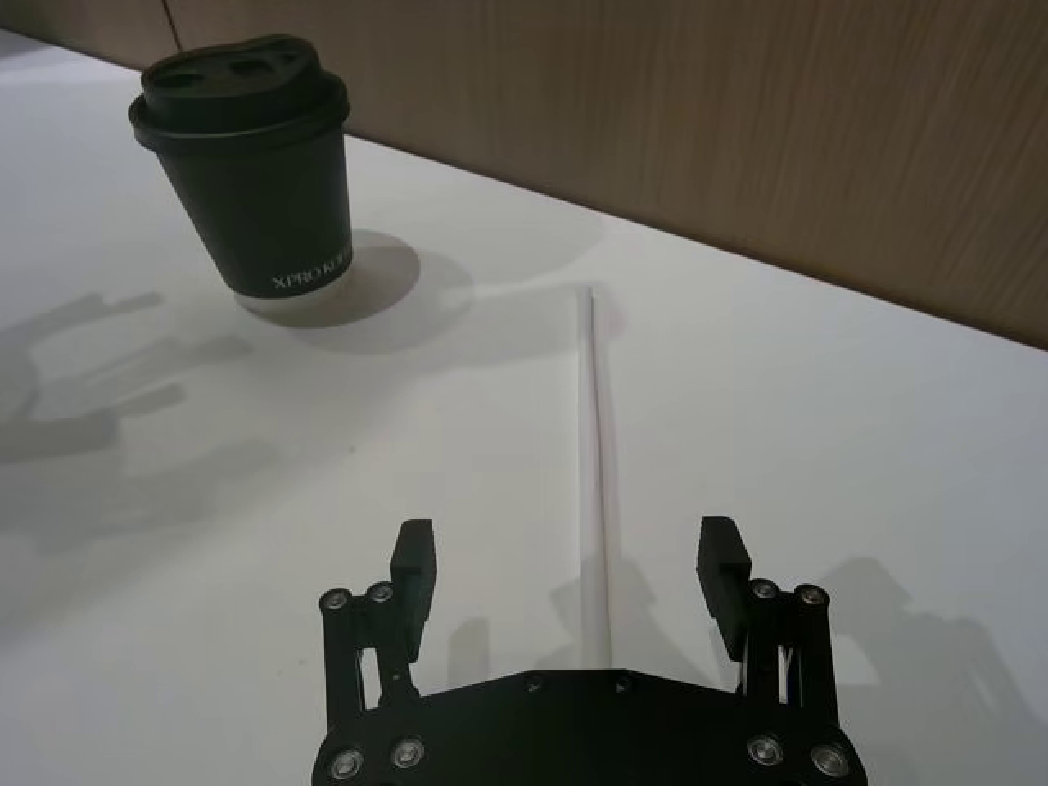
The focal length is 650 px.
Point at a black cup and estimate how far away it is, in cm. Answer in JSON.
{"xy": [238, 118], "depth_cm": 24.7}
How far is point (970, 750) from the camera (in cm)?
17.9
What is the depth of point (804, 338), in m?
0.31
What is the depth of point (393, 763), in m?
0.10
